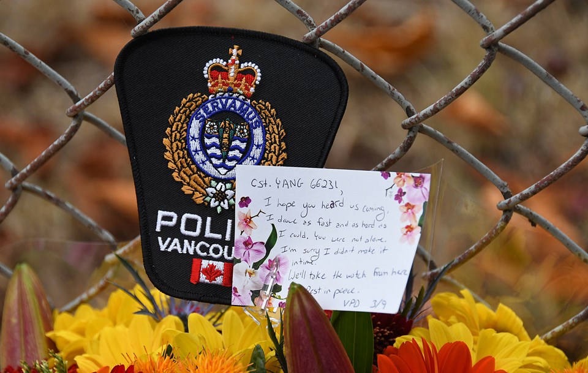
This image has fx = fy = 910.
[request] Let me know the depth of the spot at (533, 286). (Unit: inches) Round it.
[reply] 18 inches
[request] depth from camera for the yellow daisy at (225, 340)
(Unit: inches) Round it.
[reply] 16 inches
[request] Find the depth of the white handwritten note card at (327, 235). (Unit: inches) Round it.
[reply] 16 inches
